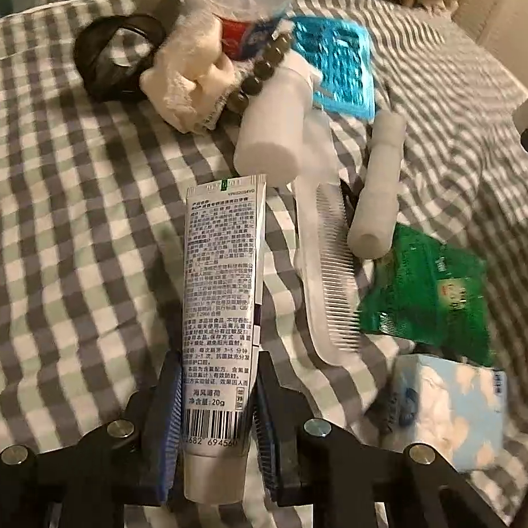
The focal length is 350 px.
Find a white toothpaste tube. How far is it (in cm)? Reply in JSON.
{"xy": [224, 221], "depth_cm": 11.8}
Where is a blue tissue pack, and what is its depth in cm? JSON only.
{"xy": [335, 46], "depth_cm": 21.5}
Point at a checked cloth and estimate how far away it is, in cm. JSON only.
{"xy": [5, 219], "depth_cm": 15.1}
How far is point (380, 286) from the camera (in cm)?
15.3
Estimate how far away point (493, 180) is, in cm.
21.0
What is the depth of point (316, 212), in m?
0.169
